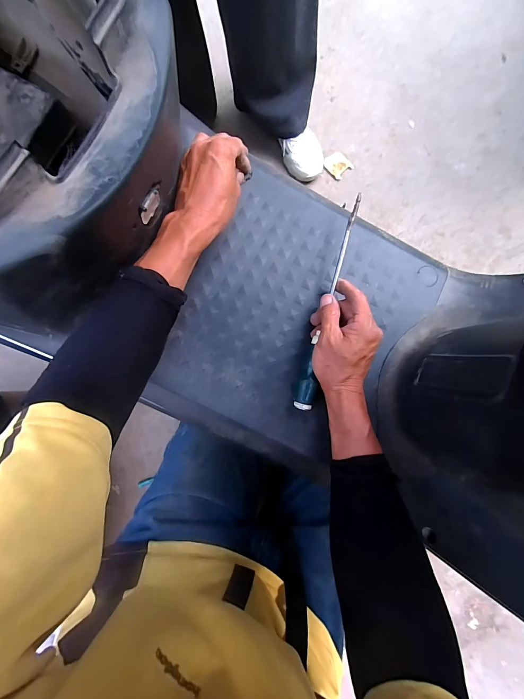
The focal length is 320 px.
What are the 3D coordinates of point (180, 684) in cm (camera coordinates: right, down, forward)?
(-5.7, 23.4, 22.0)

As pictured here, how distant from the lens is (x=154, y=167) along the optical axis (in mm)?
294

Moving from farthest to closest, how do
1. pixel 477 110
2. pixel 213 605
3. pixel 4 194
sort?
pixel 477 110
pixel 213 605
pixel 4 194

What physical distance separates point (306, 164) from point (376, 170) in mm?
182

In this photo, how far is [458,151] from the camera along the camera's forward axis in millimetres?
806

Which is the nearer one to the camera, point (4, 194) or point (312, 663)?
point (4, 194)

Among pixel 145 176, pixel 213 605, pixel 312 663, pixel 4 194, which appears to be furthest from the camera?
pixel 312 663

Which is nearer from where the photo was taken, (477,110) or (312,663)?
(312,663)

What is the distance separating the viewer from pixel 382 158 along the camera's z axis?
0.82 m

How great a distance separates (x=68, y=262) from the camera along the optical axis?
26.1 cm

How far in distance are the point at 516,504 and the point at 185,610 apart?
330 mm

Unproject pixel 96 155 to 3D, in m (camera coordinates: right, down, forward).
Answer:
(-0.125, -0.146, 0.238)

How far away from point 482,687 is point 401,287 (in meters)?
0.99

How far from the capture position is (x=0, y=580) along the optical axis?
0.17 m

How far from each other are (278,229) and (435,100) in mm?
748

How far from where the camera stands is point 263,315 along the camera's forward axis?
436mm

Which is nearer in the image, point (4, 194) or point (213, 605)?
point (4, 194)

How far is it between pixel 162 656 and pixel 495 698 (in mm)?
998

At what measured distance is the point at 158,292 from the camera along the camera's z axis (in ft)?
1.07

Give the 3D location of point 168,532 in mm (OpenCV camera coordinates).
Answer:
(-146, 286, 494)

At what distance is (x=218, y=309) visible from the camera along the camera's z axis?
430mm

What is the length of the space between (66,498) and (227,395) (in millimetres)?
230

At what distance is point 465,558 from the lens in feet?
1.14
